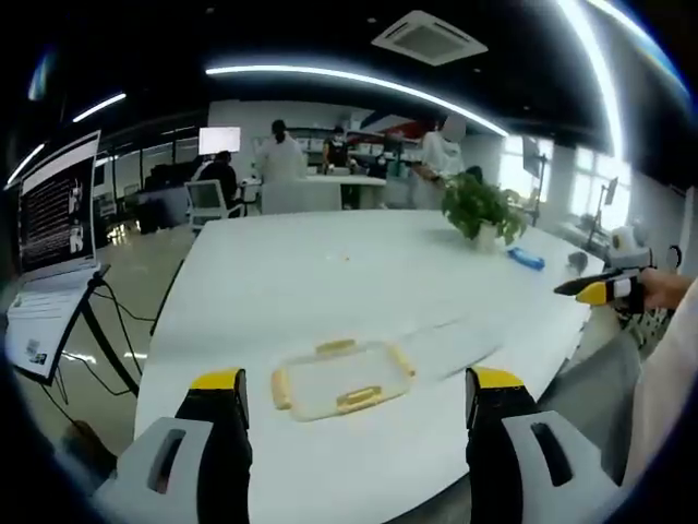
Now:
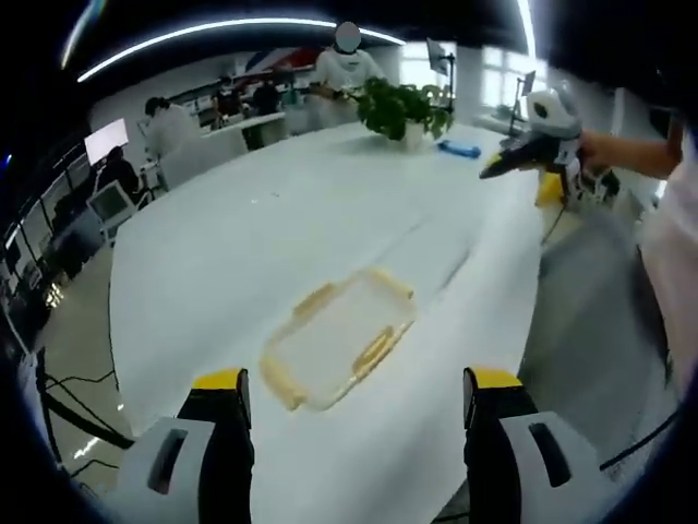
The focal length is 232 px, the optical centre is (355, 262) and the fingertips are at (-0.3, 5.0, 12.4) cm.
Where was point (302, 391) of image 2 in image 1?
[292, 400]
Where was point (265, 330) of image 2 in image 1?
[288, 352]
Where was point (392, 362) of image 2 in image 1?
[370, 414]
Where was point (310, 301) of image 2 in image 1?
[330, 346]
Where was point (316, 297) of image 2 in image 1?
[337, 345]
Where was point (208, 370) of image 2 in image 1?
[218, 367]
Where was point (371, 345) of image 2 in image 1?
[357, 391]
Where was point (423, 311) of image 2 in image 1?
[417, 389]
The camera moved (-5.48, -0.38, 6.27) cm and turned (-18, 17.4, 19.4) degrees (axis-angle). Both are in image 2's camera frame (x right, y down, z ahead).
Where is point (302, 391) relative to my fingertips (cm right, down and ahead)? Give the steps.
Match in image 1: (292, 400)
Lens distortion: too large to triangulate
Depth ≈ 21.1 cm
Right of the camera ≈ -5.6 cm
Down from the camera ≈ 13.5 cm
From the fingertips = (right, down, depth) − fingertips = (-5.6, 13.5, 21.1) − (-0.3, 5.0, 12.4) = (-5.3, 8.5, 8.7) cm
Is that point where the fingertips would close? no
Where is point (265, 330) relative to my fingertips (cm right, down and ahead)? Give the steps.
Match in image 1: (288, 352)
Lens distortion: too large to triangulate
Depth ≈ 26.7 cm
Right of the camera ≈ -11.4 cm
Down from the camera ≈ 8.6 cm
From the fingertips = (right, down, depth) − fingertips = (-11.4, 8.6, 26.7) − (-0.3, 5.0, 12.4) = (-11.1, 3.6, 14.3) cm
Is that point where the fingertips would close? no
